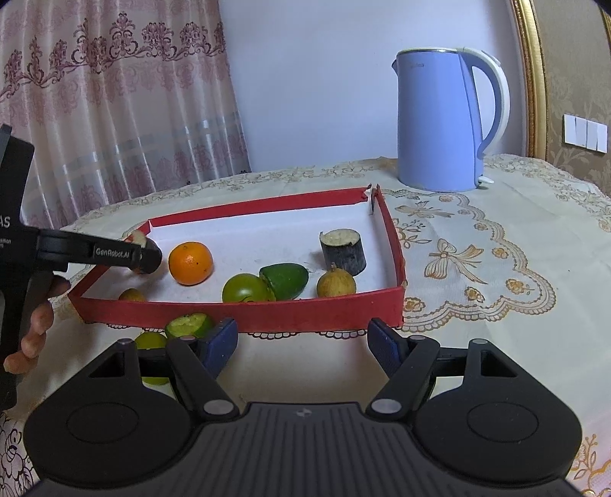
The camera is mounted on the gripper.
Guess how far the round green fruit seen at <151, 340> is from the lens. Roughly is fine. The round green fruit seen at <151, 340> lies at roughly 15 cm from the camera.
Give me the range from the camera to the pale blue electric kettle seen at <443, 122>. Roughly is fine. The distance from the camera to the pale blue electric kettle seen at <443, 122> is 35 cm.
pixel <200, 445> vs pixel <86, 211>, which is further away Looking at pixel <200, 445> and pixel <86, 211>, the one further back is pixel <86, 211>.
If you measured straight from the round green fruit seen at <151, 340> to the pale blue electric kettle seen at <443, 122> with a ruler, what would you get? Roughly is fine. The round green fruit seen at <151, 340> and the pale blue electric kettle seen at <443, 122> are 44 cm apart.
What's the distance from my viewpoint to pixel <347, 279>? Roughly is fine. The photo places pixel <347, 279> at a depth of 20 cm.
Is it more than 200 cm from the camera to pixel <373, 98>? Return a boolean. False
Pixel <373, 98> to pixel <200, 445>, how far? Roughly is fine. The Euclidean distance from pixel <373, 98> to pixel <200, 445> measures 113 cm.
